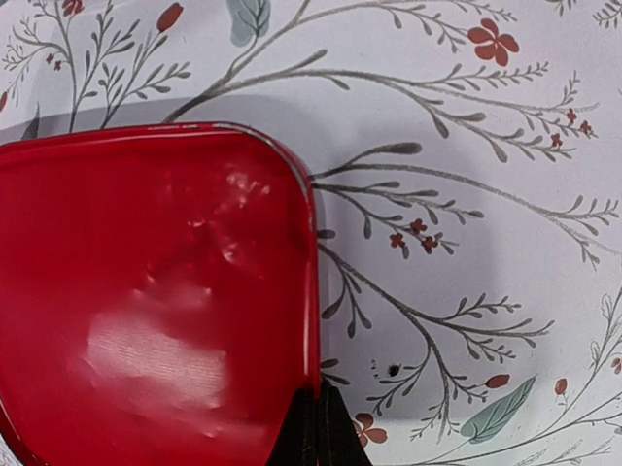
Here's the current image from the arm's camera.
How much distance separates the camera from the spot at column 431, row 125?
7.8 centimetres
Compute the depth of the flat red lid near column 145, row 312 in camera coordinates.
8.8 centimetres
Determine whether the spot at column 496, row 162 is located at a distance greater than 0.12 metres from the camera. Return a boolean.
false
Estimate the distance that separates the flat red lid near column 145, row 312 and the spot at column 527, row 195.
11.5 centimetres
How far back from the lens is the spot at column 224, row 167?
8.1 centimetres
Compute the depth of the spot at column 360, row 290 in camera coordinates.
8.7 centimetres
